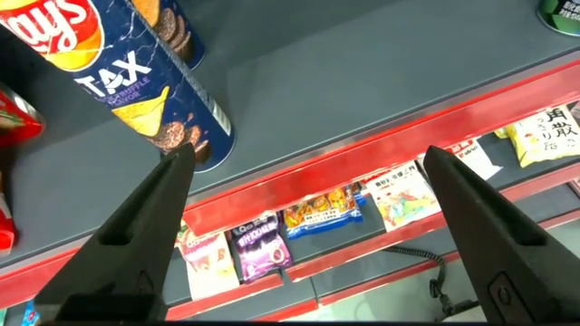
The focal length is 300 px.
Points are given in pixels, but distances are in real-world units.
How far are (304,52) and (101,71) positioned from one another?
0.21 m

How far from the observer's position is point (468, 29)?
278 mm

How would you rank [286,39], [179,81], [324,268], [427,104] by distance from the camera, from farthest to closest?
1. [324,268]
2. [286,39]
3. [427,104]
4. [179,81]

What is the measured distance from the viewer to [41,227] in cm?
30.0

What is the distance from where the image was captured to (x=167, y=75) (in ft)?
0.64

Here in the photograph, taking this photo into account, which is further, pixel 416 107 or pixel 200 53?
pixel 200 53

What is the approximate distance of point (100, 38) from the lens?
15.9 cm

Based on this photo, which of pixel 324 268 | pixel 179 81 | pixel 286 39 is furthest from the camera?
pixel 324 268

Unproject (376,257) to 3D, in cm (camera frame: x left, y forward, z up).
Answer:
(-28.8, 97.3, -28.7)

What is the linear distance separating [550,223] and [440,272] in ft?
1.19

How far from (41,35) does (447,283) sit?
113.5 centimetres

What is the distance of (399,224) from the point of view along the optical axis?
61.3 centimetres

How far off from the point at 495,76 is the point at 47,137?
48.3 centimetres

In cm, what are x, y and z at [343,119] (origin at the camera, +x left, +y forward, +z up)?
(-4.9, 26.8, 4.5)

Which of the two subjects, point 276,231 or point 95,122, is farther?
point 276,231

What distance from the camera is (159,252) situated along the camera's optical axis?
3.67 inches

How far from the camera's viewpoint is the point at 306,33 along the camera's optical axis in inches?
13.07

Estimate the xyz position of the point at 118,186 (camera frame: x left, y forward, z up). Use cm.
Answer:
(17.1, 29.9, -1.6)

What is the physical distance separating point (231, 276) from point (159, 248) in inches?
23.14

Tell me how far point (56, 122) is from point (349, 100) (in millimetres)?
358

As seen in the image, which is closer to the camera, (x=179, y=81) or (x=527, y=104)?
(x=179, y=81)

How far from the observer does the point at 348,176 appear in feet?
0.89

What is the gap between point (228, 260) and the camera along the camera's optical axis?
0.65 metres
